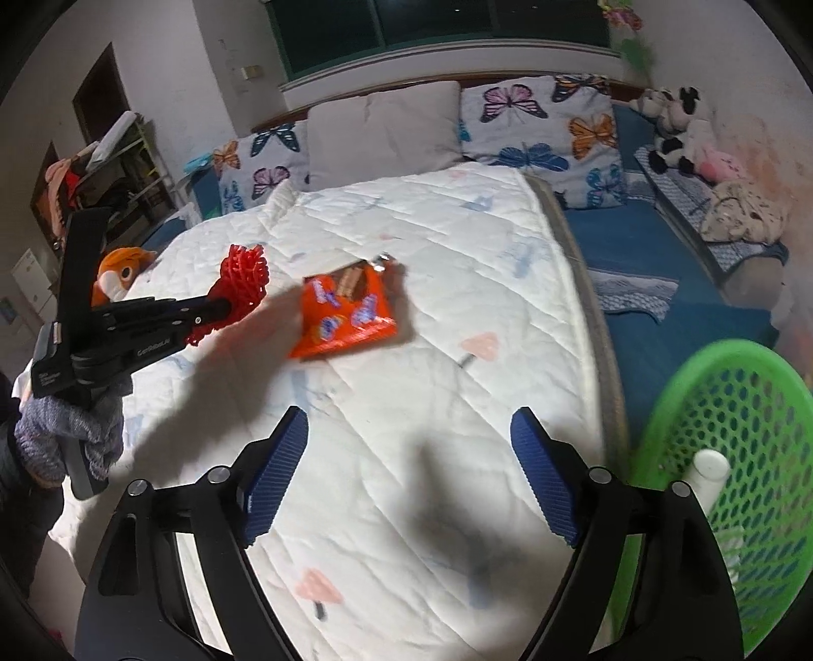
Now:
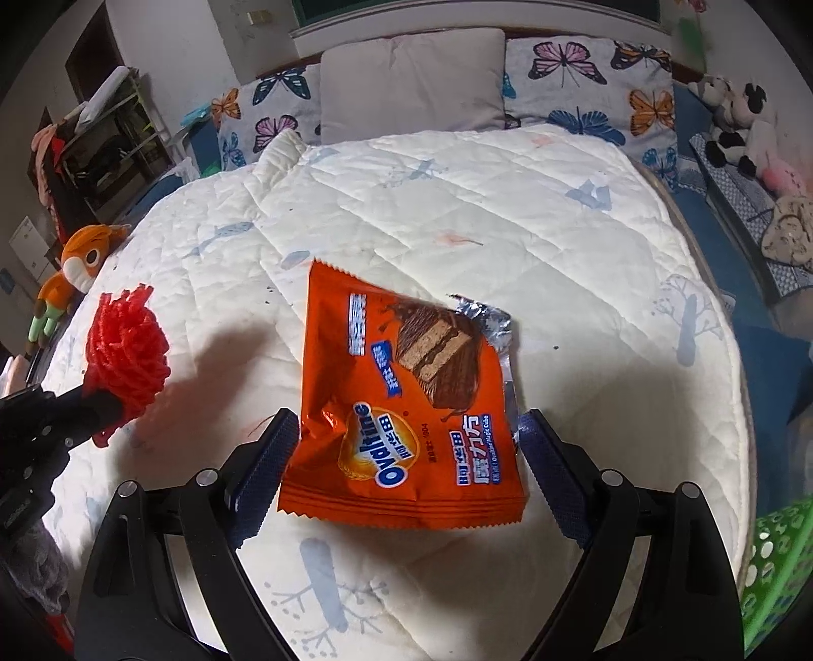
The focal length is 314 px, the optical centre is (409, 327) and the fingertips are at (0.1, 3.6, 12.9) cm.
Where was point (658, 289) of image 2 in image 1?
[509, 245]
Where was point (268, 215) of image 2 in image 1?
[276, 237]
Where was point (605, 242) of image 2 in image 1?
[477, 227]
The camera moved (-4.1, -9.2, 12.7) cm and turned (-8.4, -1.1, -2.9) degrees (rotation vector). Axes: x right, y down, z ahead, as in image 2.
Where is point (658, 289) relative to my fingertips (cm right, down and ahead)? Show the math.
In image 1: (509, 245)
Lens distortion: too large to triangulate
Depth by eye ≈ 14.0 cm
Right of the camera ≈ 14.7 cm
Down from the camera ≈ -2.2 cm
Offset = (right, down, depth) - fingertips = (14.7, -2.2, 14.0) - (0.1, 3.6, 12.9) = (14.6, -5.8, 1.1) cm
Between the fingers? no
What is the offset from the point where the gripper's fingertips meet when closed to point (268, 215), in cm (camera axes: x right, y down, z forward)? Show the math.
In image 1: (276, 237)
Lens distortion: too large to triangulate
Depth by eye ≈ 26.0 cm
Right of the camera ≈ -13.3 cm
Down from the camera ≈ -10.5 cm
Offset = (right, down, depth) - fingertips = (-13.3, -10.5, 26.0) - (0.1, 3.6, 12.9) = (-13.4, -14.1, 13.1) cm
Between the fingers? no
